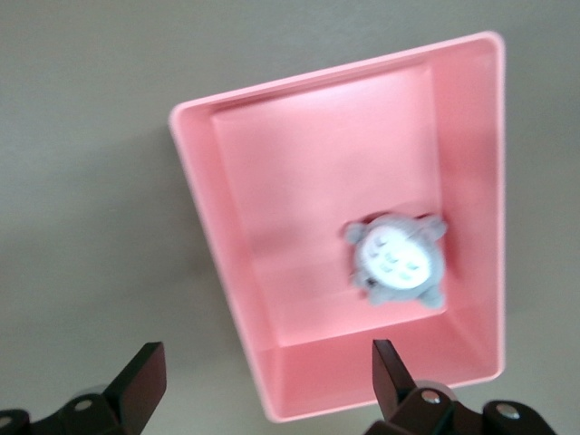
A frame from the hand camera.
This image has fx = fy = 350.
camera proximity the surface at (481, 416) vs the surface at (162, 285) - The surface at (481, 416).
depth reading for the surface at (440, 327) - 42.2 cm.
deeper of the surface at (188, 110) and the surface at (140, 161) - The surface at (140, 161).
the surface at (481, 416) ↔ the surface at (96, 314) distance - 43.1 cm.
